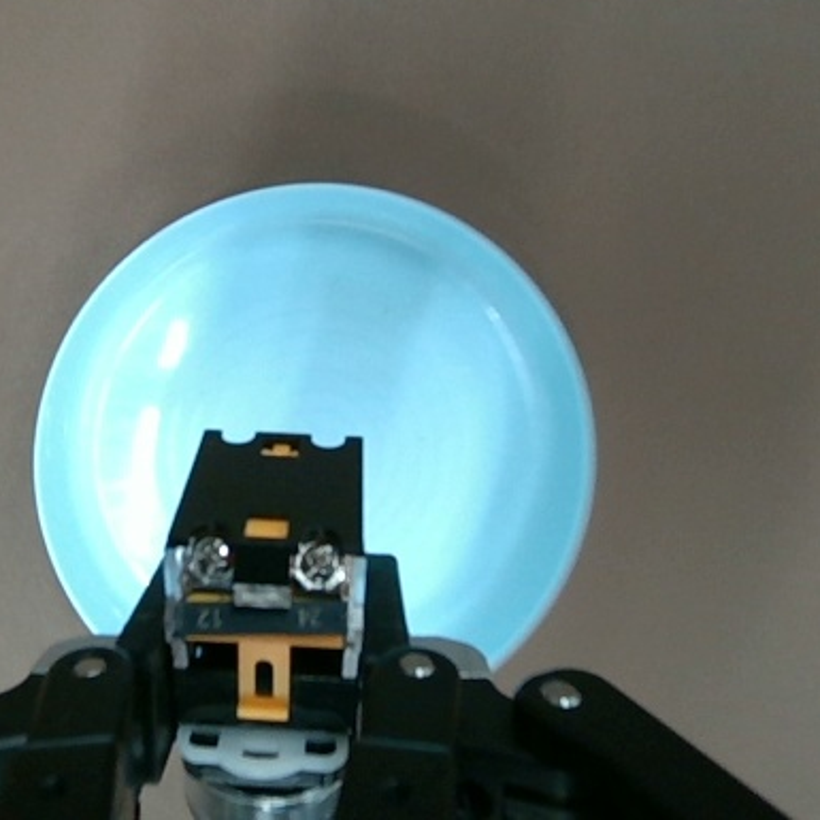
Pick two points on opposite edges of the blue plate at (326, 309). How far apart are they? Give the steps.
Actual span ≈ 18.2 cm
Edges: (43, 394), (591, 438)
Span in pixels = √((591 - 43)² + (438 - 394)²) = 550 px
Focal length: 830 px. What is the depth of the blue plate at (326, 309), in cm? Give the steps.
Depth = focal length × actual span / span in pixels = 830 × 18.2 / 550 = 27.5 cm
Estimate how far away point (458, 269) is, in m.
0.284
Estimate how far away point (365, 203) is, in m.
0.276
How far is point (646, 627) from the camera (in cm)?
30.5
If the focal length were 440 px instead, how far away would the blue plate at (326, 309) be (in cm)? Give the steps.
Depth = focal length × actual span / span in pixels = 440 × 18.2 / 550 = 14.6 cm
